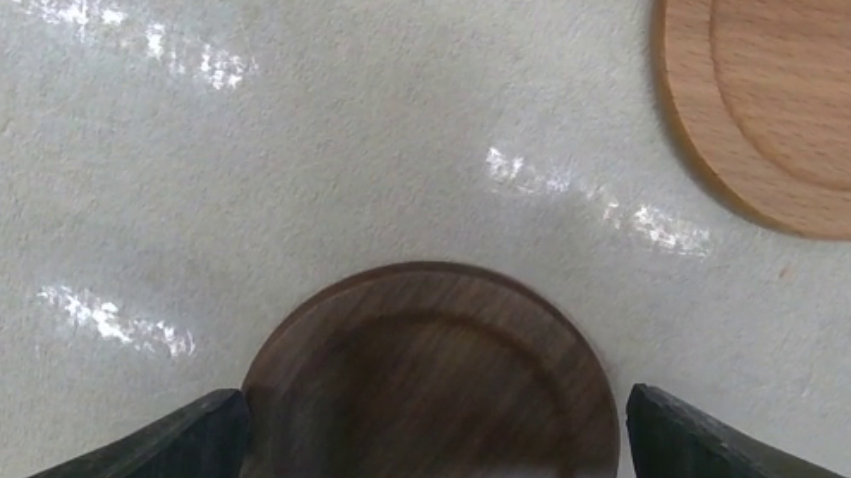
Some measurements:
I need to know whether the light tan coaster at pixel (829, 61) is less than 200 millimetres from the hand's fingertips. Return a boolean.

True

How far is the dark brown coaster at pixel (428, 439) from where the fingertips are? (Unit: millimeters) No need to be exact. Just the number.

12

